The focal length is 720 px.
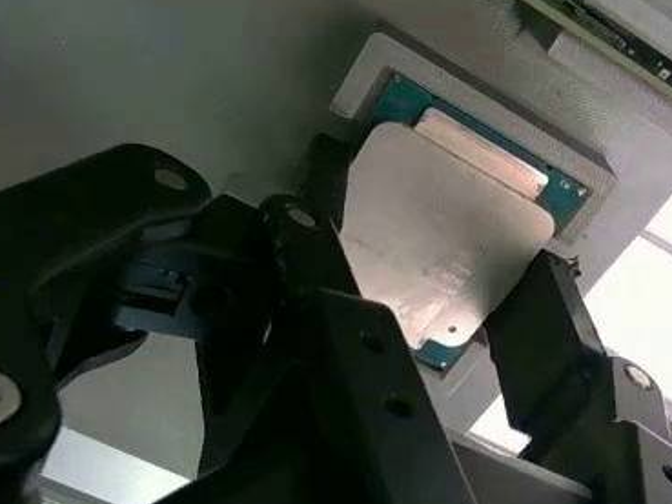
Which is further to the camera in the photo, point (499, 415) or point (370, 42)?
point (499, 415)

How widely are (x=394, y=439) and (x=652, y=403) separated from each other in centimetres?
5.8

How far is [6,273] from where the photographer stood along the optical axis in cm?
7.8

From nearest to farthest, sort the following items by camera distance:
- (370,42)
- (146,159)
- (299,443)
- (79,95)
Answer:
(299,443), (146,159), (370,42), (79,95)

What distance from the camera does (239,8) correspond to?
142mm

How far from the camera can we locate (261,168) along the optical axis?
0.16m

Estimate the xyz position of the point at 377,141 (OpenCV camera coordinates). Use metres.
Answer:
(0.008, -0.020, 0.133)

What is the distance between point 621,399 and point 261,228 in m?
0.06

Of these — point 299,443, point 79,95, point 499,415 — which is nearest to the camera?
point 299,443

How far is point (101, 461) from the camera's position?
0.21 metres

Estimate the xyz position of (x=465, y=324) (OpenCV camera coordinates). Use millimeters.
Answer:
(27, 15, 150)

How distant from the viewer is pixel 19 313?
0.07 metres

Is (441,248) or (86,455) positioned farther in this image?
(86,455)

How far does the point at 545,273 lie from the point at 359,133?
0.05m

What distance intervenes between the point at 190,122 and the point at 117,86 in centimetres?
1.6

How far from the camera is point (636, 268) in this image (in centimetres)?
16.8

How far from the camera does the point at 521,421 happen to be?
0.13 meters

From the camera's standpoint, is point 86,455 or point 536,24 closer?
point 536,24

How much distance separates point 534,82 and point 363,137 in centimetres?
3.7

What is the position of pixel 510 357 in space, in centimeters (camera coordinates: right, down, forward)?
(3.5, 2.1, 14.0)

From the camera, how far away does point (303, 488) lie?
0.240 ft

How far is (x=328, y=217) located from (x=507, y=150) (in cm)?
4.1

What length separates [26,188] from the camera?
92 mm
